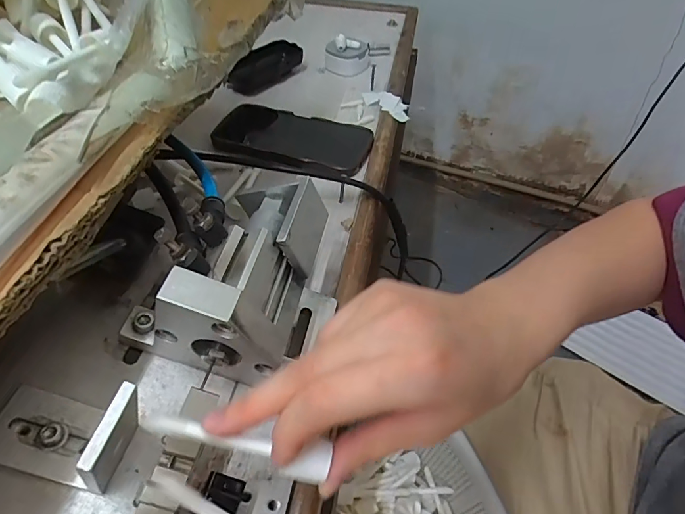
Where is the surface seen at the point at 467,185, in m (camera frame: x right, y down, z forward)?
(0.450, -0.259, 1.554)

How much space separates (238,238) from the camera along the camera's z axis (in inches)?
9.88

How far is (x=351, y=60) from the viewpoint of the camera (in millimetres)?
586

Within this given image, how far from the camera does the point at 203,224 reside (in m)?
0.239

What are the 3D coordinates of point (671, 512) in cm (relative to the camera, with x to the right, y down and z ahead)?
(22.9, 17.8, 30.1)

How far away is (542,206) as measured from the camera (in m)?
1.441

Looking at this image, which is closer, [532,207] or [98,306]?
[98,306]

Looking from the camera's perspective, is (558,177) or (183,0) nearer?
(183,0)

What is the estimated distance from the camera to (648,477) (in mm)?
332

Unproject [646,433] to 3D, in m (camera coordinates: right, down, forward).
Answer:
(0.256, 0.149, 0.364)

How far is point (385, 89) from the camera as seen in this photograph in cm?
55.2

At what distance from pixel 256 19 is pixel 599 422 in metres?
0.448

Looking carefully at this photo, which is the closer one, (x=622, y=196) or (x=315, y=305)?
(x=315, y=305)

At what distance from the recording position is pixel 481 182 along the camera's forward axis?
1510mm

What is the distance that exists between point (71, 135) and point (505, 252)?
1.389 metres

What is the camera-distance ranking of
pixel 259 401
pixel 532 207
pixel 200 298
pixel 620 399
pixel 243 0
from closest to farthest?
1. pixel 259 401
2. pixel 200 298
3. pixel 243 0
4. pixel 620 399
5. pixel 532 207

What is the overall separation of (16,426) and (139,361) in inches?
2.41

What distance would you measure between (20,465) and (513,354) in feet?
0.765

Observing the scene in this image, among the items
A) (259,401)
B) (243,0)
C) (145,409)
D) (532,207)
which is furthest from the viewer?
(532,207)

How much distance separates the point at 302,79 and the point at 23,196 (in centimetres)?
46.8

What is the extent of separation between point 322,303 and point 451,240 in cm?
117.2

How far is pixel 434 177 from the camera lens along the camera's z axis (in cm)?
159.3

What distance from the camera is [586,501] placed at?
34.9 cm
